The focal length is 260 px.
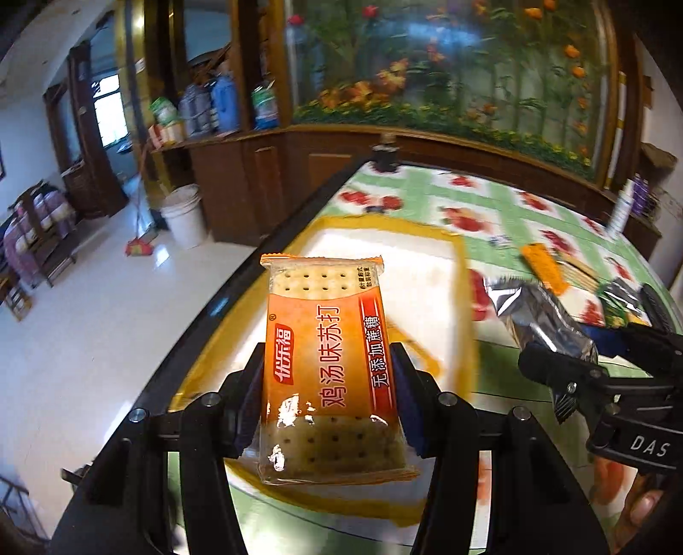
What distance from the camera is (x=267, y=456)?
7.9 centimetres

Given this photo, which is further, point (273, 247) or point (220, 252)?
point (220, 252)

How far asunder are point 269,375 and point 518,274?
33.8 centimetres

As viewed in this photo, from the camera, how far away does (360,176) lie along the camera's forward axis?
53.0 centimetres

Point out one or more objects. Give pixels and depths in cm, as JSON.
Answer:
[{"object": "white bucket", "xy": [184, 217], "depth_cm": 155.7}, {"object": "yellow-rimmed white box", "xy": [409, 252], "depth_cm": 31.4}, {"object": "orange cracker pack", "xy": [328, 366], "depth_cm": 10.1}]

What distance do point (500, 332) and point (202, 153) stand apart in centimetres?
159.7

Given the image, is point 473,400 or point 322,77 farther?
point 322,77

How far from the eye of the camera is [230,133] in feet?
4.064

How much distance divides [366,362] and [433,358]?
12.9 cm

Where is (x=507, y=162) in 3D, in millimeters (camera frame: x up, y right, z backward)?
(559, 855, -952)

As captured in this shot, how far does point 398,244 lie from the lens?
0.317 metres

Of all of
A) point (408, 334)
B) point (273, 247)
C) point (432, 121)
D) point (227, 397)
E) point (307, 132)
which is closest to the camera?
point (227, 397)

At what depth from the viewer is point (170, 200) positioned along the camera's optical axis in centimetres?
159.0

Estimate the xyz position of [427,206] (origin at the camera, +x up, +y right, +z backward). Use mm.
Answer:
(128, 173, -424)

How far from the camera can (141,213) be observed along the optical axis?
1981mm

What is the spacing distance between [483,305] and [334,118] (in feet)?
4.072

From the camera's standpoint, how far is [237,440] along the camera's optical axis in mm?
65

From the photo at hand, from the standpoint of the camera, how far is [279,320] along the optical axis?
0.373 feet
